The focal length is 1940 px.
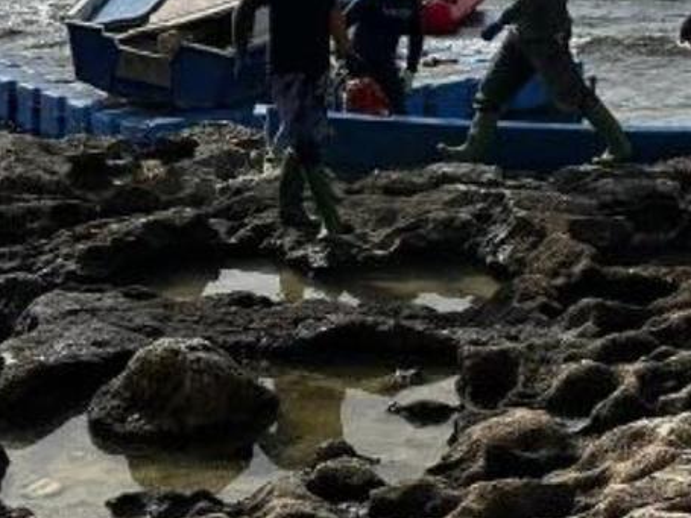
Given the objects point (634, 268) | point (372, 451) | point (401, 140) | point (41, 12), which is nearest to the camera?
point (372, 451)

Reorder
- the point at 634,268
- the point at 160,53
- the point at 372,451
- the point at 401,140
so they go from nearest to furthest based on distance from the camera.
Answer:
the point at 372,451 < the point at 634,268 < the point at 401,140 < the point at 160,53

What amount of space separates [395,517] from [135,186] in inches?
242

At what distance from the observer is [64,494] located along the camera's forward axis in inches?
332

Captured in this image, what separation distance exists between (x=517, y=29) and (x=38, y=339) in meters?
5.06

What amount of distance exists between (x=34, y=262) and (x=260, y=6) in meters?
2.13

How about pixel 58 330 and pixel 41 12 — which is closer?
pixel 58 330

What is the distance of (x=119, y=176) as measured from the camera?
47.4ft

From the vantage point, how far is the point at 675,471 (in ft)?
24.7

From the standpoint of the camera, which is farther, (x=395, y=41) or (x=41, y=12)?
(x=41, y=12)

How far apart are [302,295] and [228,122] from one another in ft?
21.7

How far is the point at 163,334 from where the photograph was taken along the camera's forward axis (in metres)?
10.1

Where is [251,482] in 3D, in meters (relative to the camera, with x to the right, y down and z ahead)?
(-0.41, 0.98, 8.52)

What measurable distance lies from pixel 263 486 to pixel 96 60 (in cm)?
1170

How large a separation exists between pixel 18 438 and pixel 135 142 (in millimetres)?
8429

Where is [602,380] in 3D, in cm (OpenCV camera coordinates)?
(122, 58, 919)

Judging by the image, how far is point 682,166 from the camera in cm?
1314

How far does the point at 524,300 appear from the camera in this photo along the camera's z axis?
10778mm

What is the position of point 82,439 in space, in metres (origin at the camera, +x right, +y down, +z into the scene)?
(-1.23, 0.84, 9.11)

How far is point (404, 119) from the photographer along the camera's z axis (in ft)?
51.4

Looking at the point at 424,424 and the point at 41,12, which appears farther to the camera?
the point at 41,12

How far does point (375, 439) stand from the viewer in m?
8.98

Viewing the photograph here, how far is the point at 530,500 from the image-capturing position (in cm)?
770
